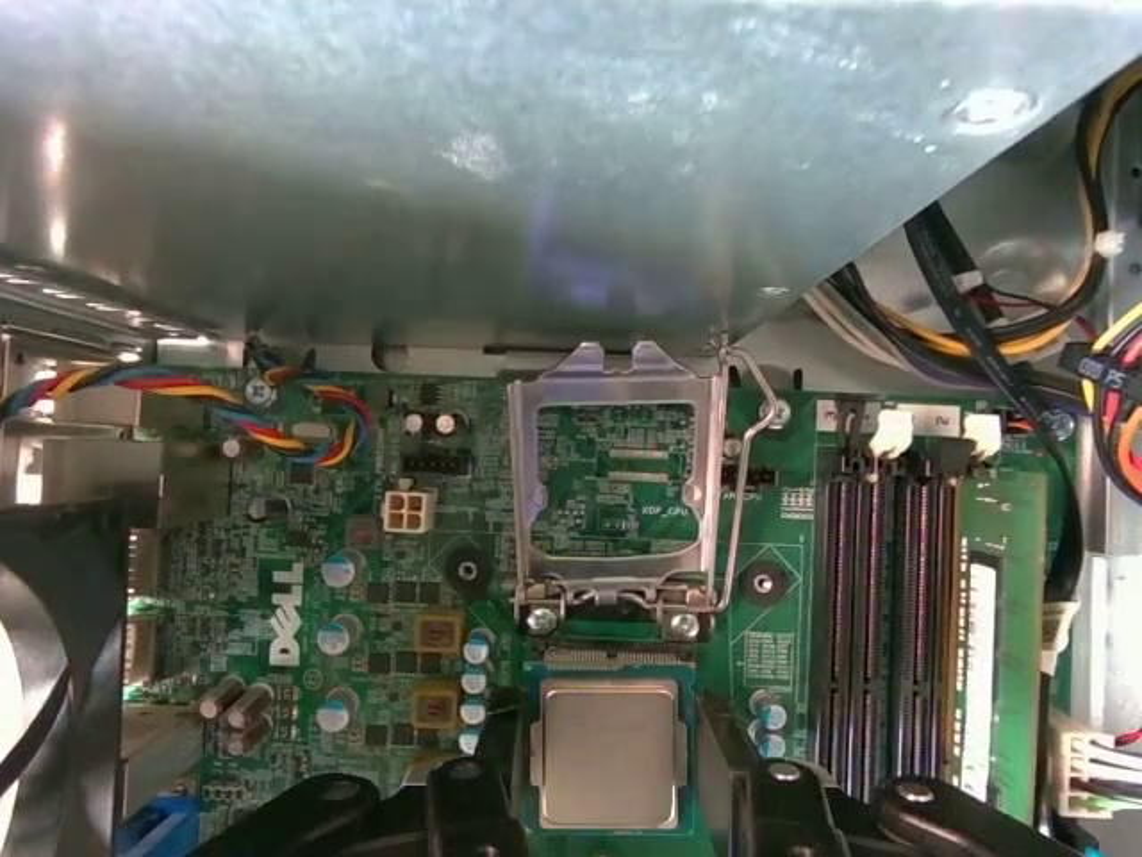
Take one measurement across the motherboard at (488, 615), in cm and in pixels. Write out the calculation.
Actual size ≈ 21.1 cm
Edge pixels: (139, 603), (1038, 634)
Apparent size = √((1038 - 139)² + (634 - 603)²) = 900 px
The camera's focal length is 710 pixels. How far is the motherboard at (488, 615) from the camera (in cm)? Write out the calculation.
Distance = focal length · actual size / apparent size = 710 · 21.1 / 900 = 16.6 cm
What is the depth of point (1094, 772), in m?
0.153
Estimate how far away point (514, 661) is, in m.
0.180
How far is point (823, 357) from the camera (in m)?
0.191
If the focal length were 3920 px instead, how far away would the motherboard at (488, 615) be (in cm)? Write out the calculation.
Distance = focal length · actual size / apparent size = 3920 · 21.1 / 900 = 91.9 cm
